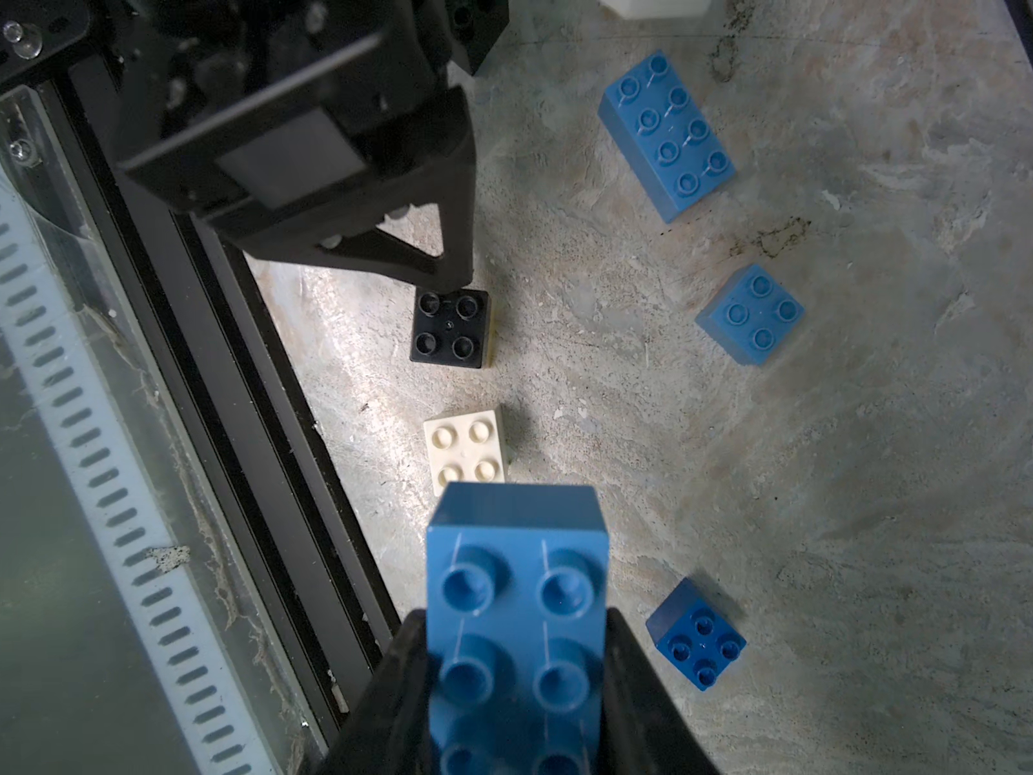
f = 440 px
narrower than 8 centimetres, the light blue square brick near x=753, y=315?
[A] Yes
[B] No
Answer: A
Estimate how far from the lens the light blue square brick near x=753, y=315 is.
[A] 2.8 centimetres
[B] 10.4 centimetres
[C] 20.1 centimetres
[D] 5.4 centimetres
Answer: C
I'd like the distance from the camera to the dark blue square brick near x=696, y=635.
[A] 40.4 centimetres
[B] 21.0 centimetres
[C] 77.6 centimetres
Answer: B
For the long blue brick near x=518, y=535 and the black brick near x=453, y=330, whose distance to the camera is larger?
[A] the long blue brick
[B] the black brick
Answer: B
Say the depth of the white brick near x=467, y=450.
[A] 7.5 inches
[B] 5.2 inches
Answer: A
